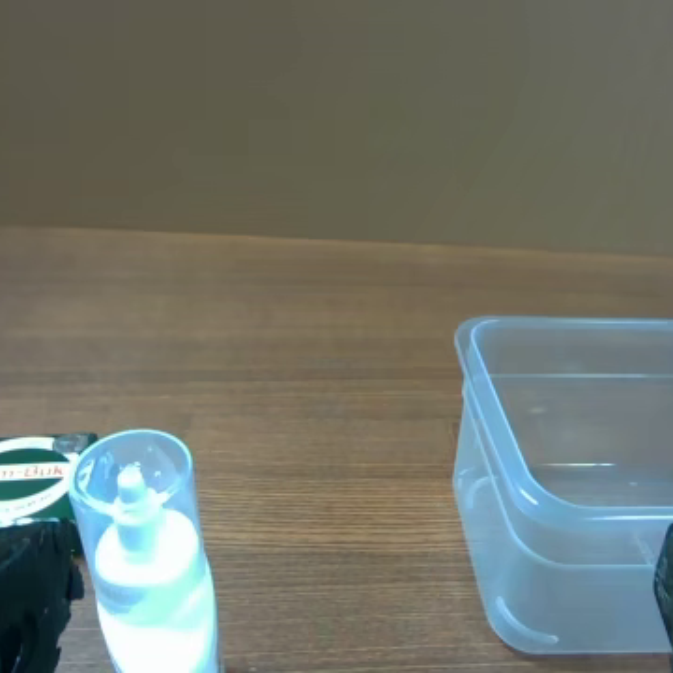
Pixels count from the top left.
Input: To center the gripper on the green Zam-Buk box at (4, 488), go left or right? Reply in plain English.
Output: The green Zam-Buk box at (4, 488) lies to the gripper's left.
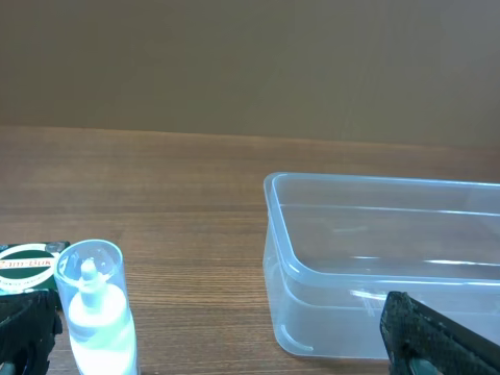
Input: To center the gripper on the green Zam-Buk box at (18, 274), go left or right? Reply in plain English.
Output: The green Zam-Buk box at (18, 274) lies to the gripper's left.
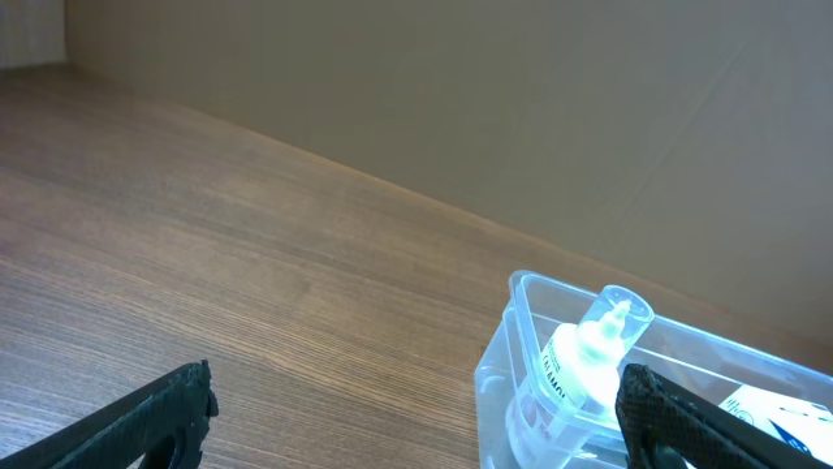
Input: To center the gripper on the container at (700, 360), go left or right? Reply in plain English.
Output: The container at (700, 360) lies to the gripper's right.
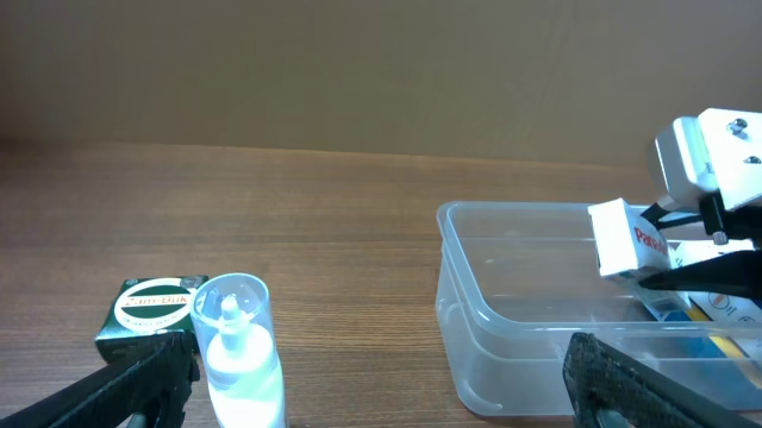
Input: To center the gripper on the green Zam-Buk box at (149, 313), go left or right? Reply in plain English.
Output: The green Zam-Buk box at (149, 313) lies to the gripper's left.
